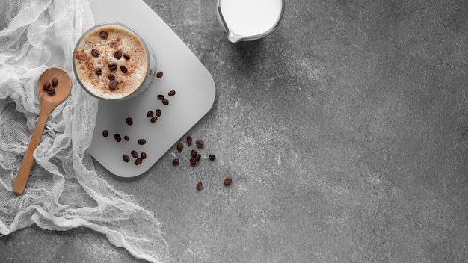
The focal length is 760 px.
From the viewpoint of this photo, the spoon handle is 92.9 centimetres away.
The wooden spoon lies at roughly 92.0 centimetres from the camera.
Relative to the camera, the glass rim at (100, 26) sits at a depth of 87.4 centimetres.
Taking depth into account, the glass rim at (100, 26) and the spoon handle at (30, 152) are 18.4 centimetres apart.
Straight-line distance, the wooden spoon at (42, 118) to the glass cup of coffee at (113, 62): 12.1 centimetres.
Seen from the camera, the glass cup of coffee lies at a depth of 87.4 centimetres.
